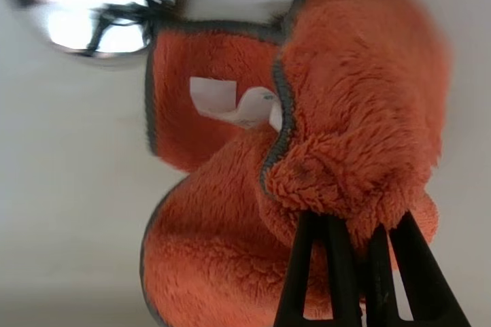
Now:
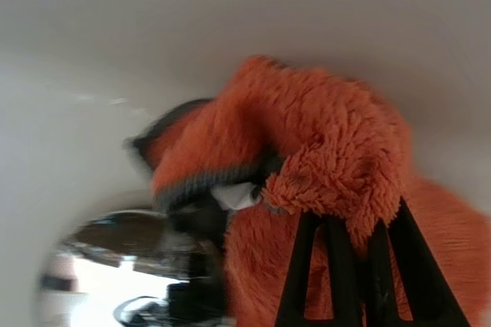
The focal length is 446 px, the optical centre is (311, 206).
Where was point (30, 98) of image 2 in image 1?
out of view
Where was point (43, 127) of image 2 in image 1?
out of view
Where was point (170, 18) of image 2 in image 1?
out of view
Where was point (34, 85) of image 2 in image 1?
out of view
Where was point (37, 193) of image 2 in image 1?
out of view
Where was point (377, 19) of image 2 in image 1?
out of view
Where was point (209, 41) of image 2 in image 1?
out of view
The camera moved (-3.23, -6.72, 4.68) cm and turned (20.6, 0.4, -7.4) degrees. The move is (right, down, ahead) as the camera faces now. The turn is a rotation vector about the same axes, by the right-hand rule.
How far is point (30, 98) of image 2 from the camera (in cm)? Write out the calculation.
In image 1: out of view, so can't triangulate
Depth by eye ≈ 17.8 cm
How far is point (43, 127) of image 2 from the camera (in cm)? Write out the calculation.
In image 1: out of view, so can't triangulate
Depth by eye ≈ 17.9 cm
